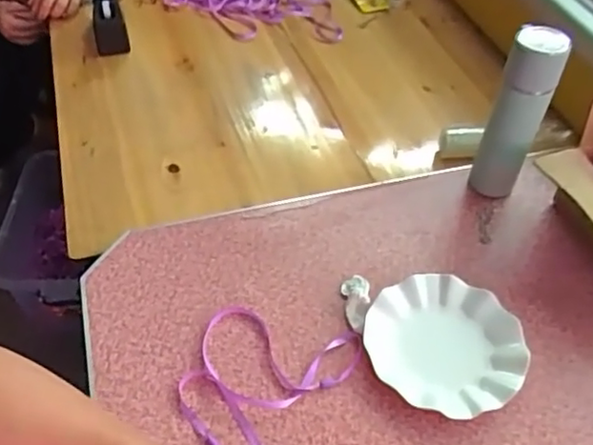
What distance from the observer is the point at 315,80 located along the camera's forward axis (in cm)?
114.7

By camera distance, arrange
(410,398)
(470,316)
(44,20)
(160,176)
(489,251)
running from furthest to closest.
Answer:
(44,20), (160,176), (489,251), (470,316), (410,398)

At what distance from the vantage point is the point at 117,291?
2.518ft

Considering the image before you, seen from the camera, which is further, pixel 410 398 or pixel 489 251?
pixel 489 251

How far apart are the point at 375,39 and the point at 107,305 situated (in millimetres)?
793

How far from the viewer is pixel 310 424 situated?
2.152ft

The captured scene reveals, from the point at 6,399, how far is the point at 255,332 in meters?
0.40

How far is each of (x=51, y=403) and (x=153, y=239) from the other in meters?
0.47

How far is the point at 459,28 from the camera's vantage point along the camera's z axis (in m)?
1.28

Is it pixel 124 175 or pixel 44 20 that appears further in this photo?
pixel 44 20

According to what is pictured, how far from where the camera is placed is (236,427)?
2.127 feet

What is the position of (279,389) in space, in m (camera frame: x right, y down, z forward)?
(-0.019, 0.190, 0.681)

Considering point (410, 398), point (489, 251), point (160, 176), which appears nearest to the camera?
point (410, 398)

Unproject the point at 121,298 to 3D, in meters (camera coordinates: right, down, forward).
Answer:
(-0.223, 0.097, 0.760)

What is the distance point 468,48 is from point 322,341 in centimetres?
78.5

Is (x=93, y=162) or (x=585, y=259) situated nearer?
(x=585, y=259)

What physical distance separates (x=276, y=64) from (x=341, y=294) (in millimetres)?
583

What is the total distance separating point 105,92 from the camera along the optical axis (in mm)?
1128

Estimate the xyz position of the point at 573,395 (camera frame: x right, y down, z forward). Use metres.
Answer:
(0.314, 0.197, 0.687)

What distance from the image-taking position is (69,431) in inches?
13.99

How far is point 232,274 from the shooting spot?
795 mm

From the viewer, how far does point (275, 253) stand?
82.0cm

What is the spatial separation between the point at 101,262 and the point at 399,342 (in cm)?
40.1
